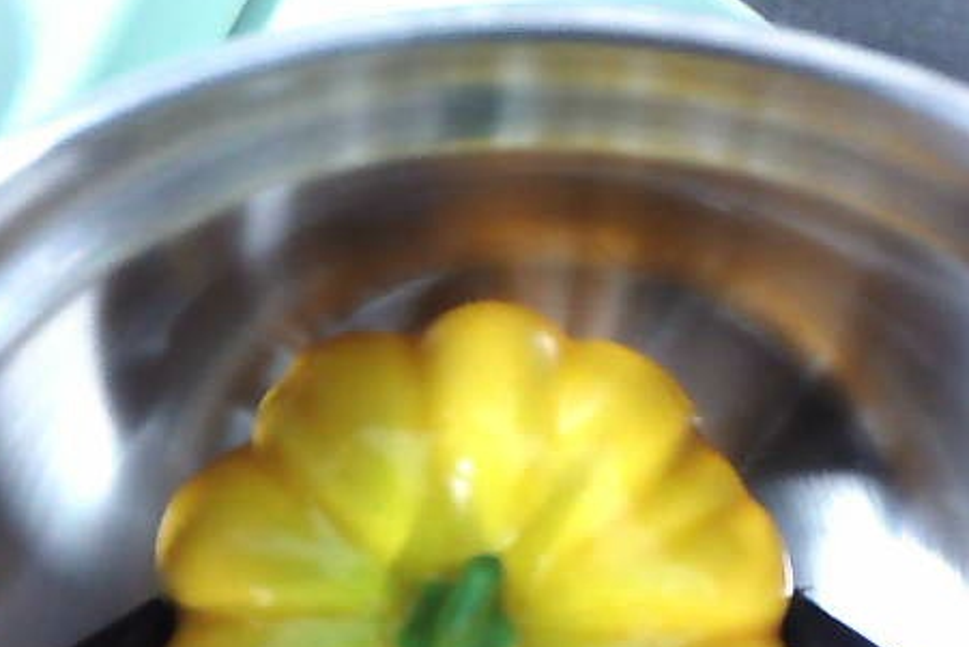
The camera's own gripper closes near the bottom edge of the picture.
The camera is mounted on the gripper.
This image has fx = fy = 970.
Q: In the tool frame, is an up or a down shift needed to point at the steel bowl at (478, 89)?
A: Up
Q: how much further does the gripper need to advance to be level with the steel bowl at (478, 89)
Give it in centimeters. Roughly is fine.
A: 2 centimeters
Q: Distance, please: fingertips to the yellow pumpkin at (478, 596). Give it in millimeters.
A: 23 millimeters
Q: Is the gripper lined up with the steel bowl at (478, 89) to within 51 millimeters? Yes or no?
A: No
